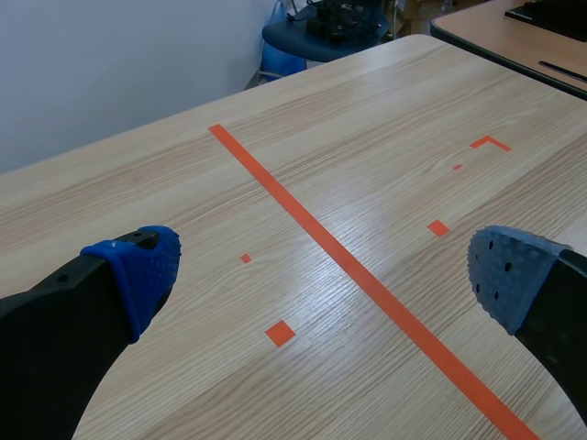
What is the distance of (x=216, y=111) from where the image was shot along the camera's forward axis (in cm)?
56.6

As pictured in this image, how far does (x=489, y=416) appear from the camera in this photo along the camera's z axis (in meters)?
0.283

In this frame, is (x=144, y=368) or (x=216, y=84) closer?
(x=144, y=368)

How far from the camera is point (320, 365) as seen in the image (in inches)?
12.14

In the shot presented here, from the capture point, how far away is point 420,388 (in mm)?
296

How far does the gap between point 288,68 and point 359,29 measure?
1.789 feet

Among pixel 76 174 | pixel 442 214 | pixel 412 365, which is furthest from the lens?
pixel 76 174

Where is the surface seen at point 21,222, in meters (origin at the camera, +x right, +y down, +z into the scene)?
(-0.316, -0.005, 0.409)

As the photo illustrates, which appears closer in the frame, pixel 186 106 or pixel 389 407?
pixel 389 407

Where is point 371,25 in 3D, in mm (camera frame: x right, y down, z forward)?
(336, -915, 1621)

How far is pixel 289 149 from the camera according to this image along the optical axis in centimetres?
50.2

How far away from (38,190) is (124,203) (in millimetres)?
116

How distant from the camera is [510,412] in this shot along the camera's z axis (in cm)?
28.4

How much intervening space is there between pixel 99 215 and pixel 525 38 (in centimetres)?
89.8

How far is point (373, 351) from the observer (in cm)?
31.6

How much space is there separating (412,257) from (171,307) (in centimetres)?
24.9

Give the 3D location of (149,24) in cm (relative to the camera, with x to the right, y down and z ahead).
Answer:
(-44.5, -61.1, 107.6)

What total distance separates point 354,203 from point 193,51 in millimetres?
1183

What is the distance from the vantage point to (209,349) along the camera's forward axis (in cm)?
31.7

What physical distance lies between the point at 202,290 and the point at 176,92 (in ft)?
3.786

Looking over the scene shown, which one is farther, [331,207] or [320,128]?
[320,128]

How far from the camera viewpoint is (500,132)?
539 millimetres

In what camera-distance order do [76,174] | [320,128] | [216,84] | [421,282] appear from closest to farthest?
[421,282], [76,174], [320,128], [216,84]
